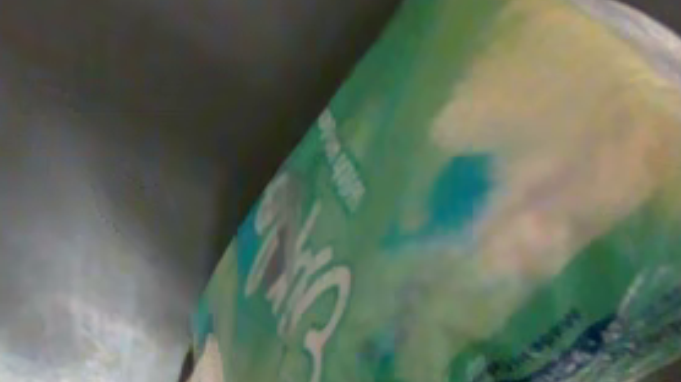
In this image, the depth of point (640, 236) is roughly 0.065 metres.
The distance of point (584, 253) from point (324, 380) is about 0.026 metres.
The depth of point (535, 370) is 0.067 metres.
In camera coordinates, point (601, 243) has a depth of 0.065 metres.
